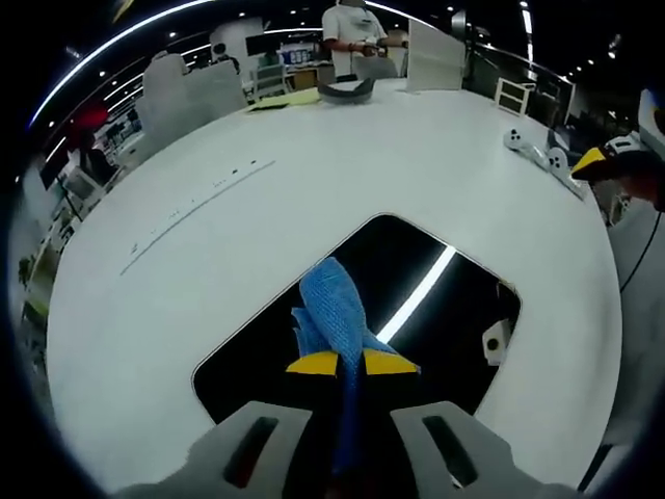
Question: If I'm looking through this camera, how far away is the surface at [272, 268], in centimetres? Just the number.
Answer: 17.6

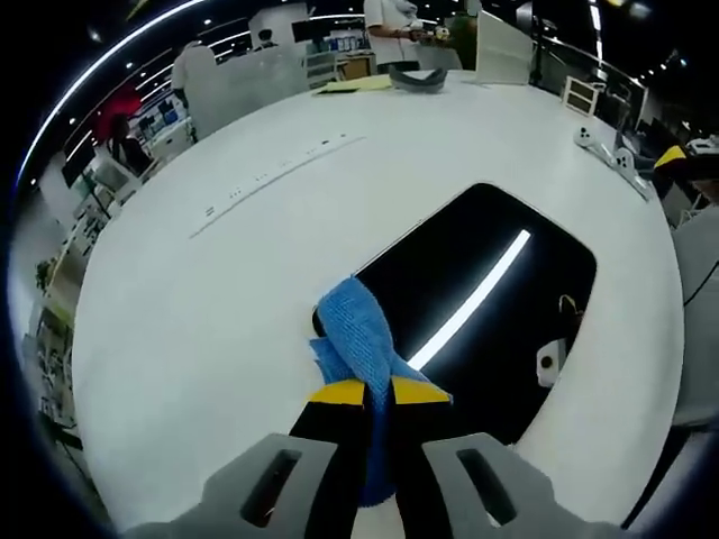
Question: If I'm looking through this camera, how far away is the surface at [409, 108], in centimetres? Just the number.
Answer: 40.7

